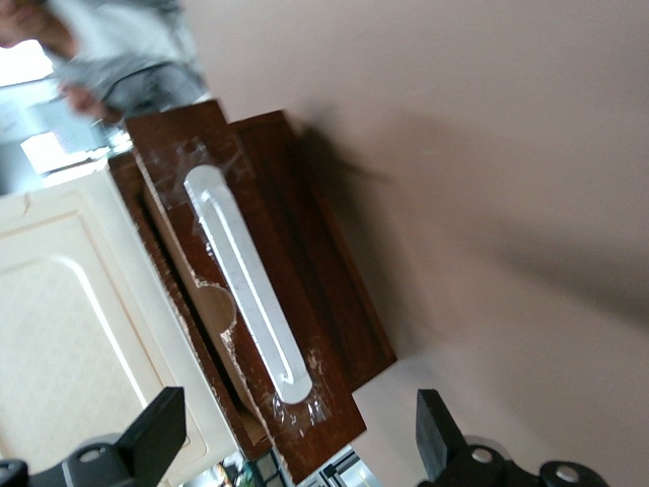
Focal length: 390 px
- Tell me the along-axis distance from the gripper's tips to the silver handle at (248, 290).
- 15.9 cm.
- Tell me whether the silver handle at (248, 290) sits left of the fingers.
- Yes.
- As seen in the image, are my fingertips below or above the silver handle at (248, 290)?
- Below.
